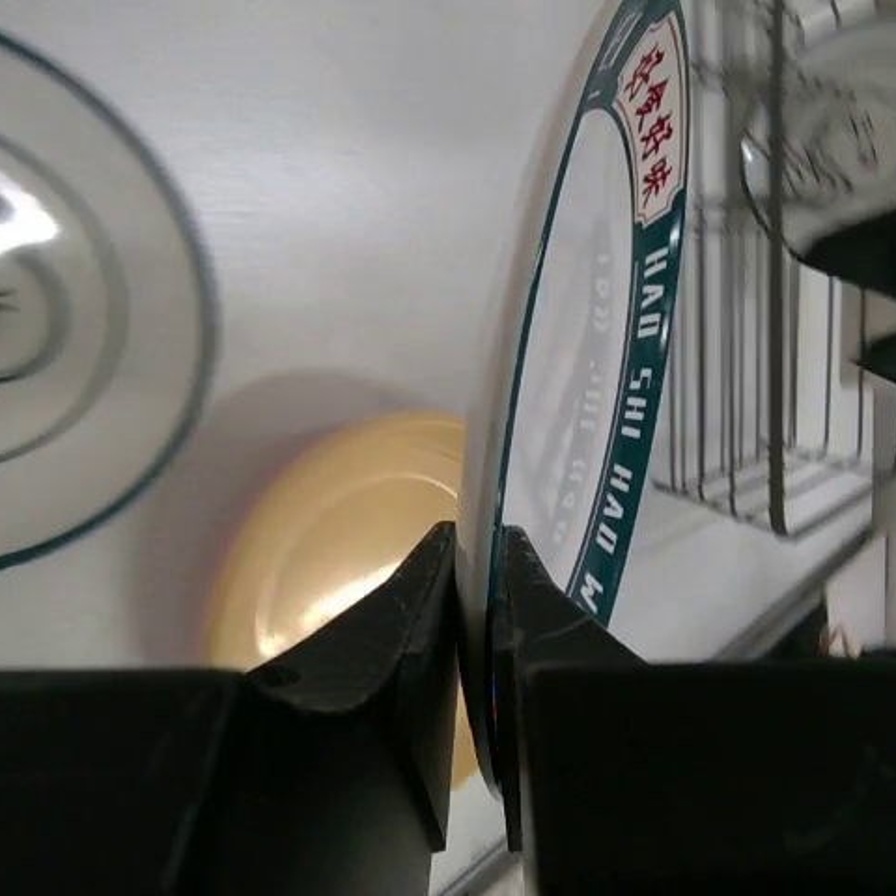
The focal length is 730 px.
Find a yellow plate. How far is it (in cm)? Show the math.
Position in the image: (346, 512)
Edge pixels: (207, 631), (460, 420)
Size in the image = sqrt((460 - 207)^2 + (631 - 420)^2) = 329 px
Physical size ≈ 14.8 cm
Distance from the camera = focal length * physical size / size in the image = 730 * 14.8 / 329 = 32.8 cm
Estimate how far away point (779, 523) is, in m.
0.477
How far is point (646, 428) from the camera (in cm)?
24.5
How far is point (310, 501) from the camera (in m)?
0.320
